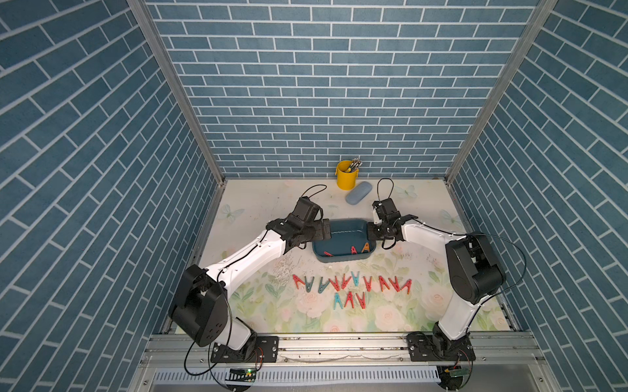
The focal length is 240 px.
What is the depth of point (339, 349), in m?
0.766
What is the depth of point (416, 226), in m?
0.657
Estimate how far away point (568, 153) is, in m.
0.661
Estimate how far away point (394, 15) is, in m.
0.735
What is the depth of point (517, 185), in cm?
83.3
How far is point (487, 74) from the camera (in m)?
0.877
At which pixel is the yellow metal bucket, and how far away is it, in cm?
(346, 178), 114.2 cm
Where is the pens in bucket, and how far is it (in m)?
(356, 163), 1.059 m
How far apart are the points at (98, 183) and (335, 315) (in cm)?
77.1
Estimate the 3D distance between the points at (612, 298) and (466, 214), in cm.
60.9
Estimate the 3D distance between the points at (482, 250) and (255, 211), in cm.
88.6
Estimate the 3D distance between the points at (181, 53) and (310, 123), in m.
0.507
